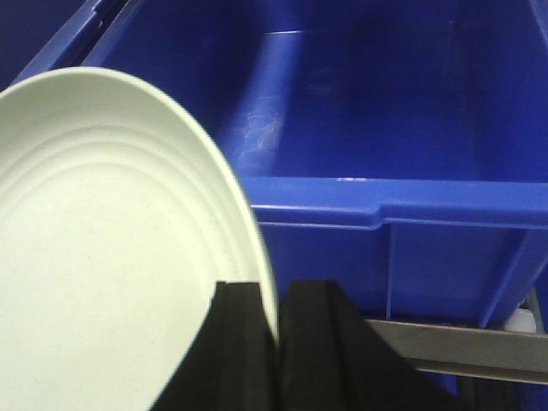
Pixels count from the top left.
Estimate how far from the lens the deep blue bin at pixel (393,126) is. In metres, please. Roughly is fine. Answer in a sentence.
The camera's distance to the deep blue bin at pixel (393,126) comes out to 0.51 metres.

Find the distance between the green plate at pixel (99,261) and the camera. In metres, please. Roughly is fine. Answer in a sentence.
The z-distance from the camera to the green plate at pixel (99,261) is 0.17 metres.

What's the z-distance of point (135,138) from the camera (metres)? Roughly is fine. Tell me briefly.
The camera sees point (135,138) at a depth of 0.16 metres.

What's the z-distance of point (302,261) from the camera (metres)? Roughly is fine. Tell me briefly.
Point (302,261) is at a depth of 0.30 metres.

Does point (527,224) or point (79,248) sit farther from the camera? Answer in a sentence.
When point (527,224) and point (79,248) are compared by camera distance, the farther is point (527,224).

